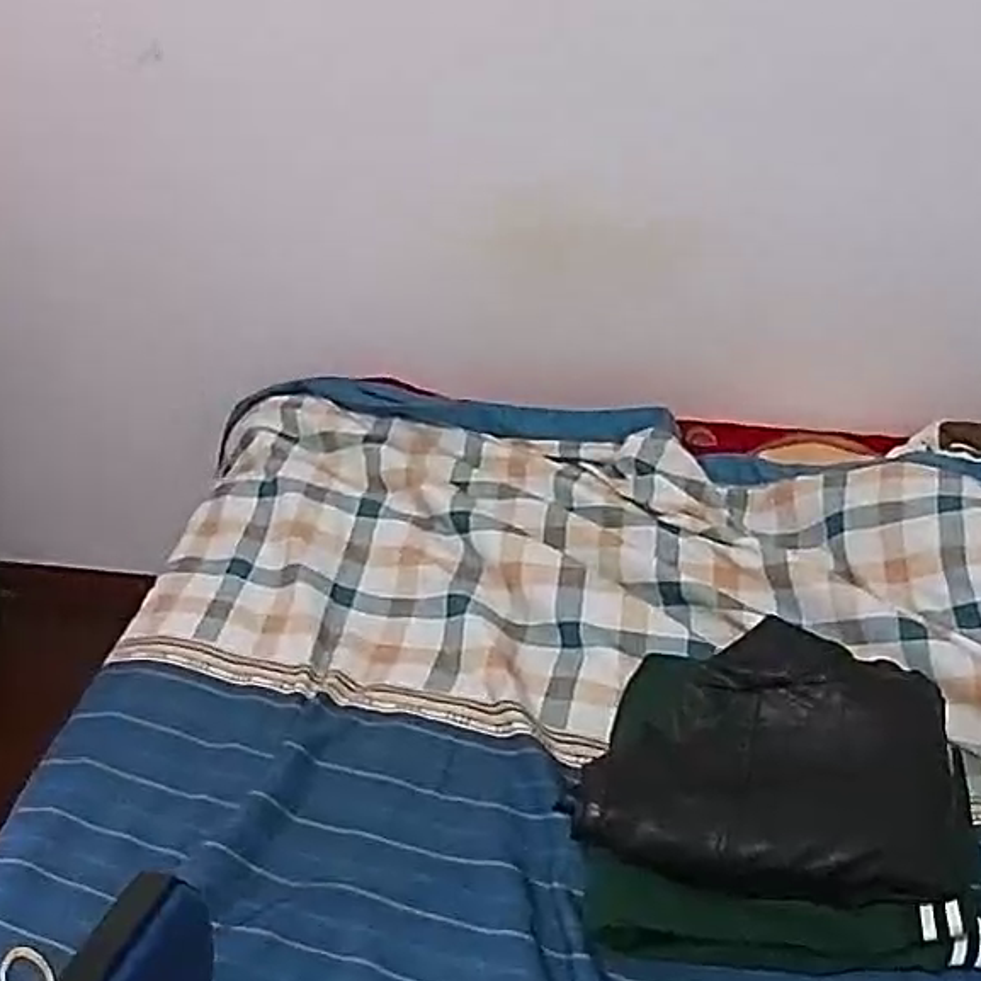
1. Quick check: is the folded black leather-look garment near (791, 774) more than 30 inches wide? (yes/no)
no
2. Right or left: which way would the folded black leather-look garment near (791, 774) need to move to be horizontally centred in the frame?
left
